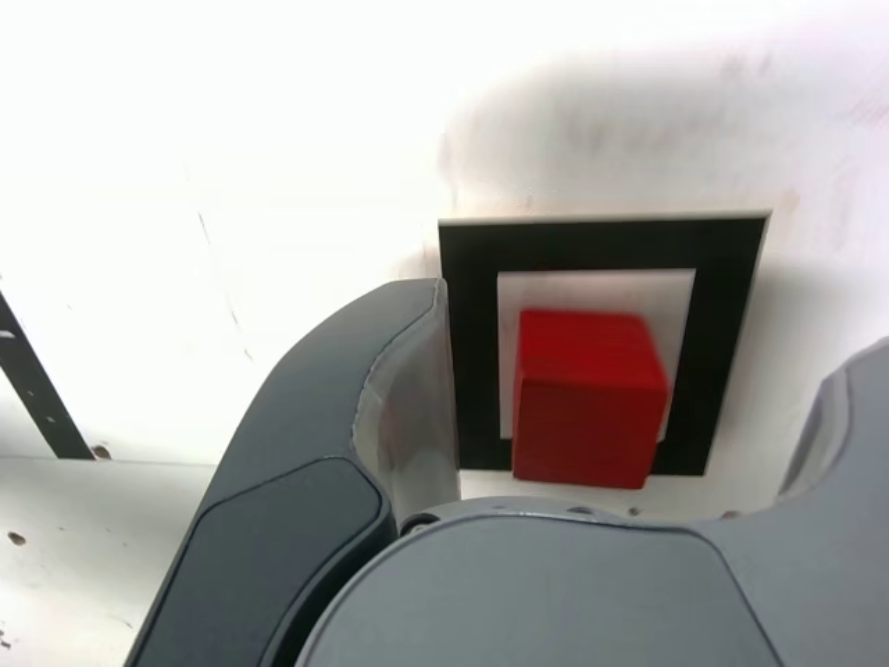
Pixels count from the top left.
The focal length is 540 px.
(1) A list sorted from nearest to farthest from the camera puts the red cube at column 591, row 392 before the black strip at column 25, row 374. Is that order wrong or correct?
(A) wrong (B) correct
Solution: B
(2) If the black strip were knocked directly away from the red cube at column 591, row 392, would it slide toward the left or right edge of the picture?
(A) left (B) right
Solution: A
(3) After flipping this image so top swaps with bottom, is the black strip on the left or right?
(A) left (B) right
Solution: A
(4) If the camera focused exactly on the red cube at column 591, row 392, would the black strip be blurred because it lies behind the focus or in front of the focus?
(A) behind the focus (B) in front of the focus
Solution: A
